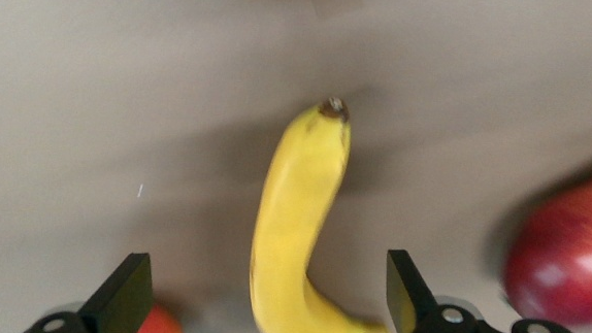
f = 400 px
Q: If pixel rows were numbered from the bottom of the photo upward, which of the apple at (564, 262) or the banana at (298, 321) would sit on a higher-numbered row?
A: the apple
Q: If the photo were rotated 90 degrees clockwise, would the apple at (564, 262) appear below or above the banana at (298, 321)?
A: below
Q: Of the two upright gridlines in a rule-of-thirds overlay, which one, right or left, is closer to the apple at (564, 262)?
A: right
